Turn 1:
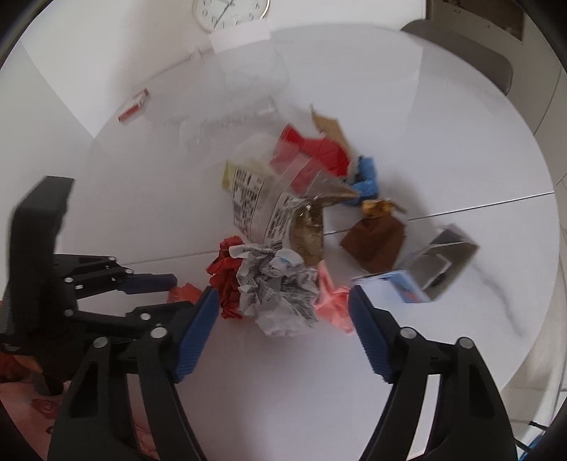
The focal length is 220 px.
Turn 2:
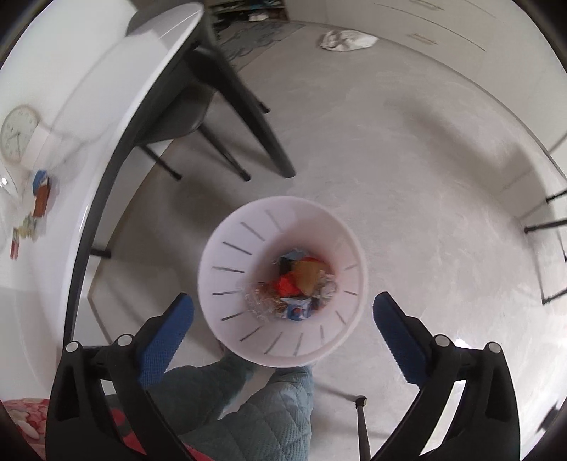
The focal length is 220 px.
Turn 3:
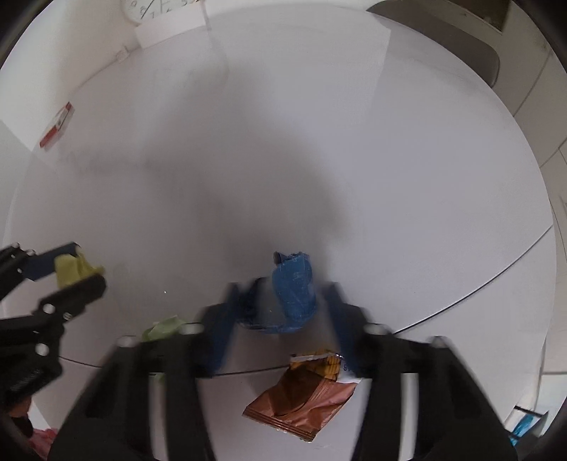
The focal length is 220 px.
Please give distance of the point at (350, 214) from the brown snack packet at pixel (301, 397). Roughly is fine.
About 12 cm
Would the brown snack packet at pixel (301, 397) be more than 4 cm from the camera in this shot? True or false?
True
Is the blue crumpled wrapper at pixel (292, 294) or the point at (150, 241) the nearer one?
The blue crumpled wrapper at pixel (292, 294)
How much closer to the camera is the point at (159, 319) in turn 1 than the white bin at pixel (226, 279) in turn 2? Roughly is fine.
25 cm
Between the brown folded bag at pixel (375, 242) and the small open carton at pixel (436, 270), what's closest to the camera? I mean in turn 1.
The small open carton
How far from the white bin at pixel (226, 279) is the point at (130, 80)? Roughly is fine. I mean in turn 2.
About 35 cm
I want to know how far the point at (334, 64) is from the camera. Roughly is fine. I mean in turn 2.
About 100 cm
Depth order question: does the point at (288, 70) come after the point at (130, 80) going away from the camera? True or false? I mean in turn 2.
True
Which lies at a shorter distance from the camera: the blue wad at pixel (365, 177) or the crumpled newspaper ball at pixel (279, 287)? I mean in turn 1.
The crumpled newspaper ball
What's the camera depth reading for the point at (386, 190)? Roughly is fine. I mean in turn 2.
About 80 cm
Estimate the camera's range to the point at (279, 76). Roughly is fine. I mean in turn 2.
About 107 cm
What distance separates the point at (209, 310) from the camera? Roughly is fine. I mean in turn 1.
About 10 cm
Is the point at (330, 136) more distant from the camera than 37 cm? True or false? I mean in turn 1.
False
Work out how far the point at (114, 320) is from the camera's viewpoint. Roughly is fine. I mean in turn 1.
About 10 cm
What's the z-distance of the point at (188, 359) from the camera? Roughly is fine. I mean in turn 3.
About 6 cm
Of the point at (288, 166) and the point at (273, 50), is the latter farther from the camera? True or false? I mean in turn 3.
True
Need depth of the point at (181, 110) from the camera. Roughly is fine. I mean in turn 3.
About 20 cm
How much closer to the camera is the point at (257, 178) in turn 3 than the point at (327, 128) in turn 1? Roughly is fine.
3 cm
